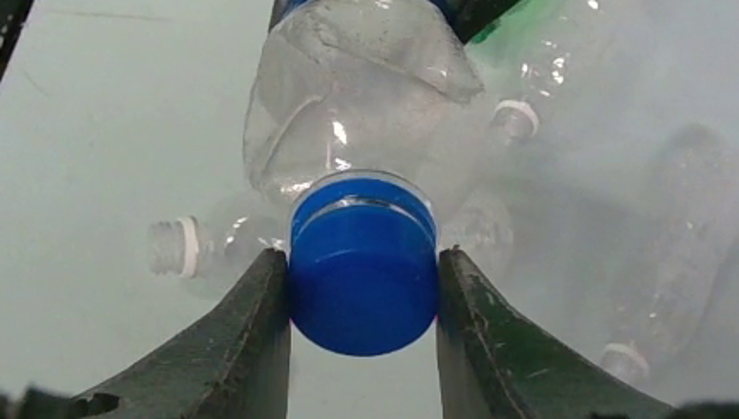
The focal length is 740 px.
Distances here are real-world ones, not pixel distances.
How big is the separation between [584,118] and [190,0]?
309 mm

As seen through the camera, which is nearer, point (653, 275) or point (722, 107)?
point (653, 275)

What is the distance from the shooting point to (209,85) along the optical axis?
1.465ft

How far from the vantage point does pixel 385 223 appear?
0.453 ft

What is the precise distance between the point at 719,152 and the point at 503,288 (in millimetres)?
262

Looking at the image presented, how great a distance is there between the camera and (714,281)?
1.949 ft

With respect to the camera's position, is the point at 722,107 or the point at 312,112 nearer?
the point at 312,112

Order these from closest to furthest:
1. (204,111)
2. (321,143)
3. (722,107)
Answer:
(321,143) → (204,111) → (722,107)

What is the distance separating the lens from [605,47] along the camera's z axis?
23.56 inches

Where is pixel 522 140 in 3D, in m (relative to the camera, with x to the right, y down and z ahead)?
(0.112, -0.051, 0.542)

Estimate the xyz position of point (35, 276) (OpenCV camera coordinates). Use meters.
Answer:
(-0.174, 0.035, 0.386)

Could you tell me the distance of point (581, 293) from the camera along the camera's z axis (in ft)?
1.762

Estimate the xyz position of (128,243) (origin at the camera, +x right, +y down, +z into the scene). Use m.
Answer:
(-0.133, 0.019, 0.409)

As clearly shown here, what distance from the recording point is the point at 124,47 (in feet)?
1.407

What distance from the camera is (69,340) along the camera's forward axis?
387 millimetres

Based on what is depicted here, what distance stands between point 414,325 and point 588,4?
1.624 ft

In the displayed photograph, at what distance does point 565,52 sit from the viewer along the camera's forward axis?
1.775 ft

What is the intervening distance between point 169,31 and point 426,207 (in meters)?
0.336

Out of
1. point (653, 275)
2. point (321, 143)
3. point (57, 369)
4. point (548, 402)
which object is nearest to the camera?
point (548, 402)

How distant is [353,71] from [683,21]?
0.551m

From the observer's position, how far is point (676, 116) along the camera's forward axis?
620 mm

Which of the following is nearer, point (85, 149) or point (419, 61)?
point (419, 61)

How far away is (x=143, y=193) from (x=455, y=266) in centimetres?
31.9
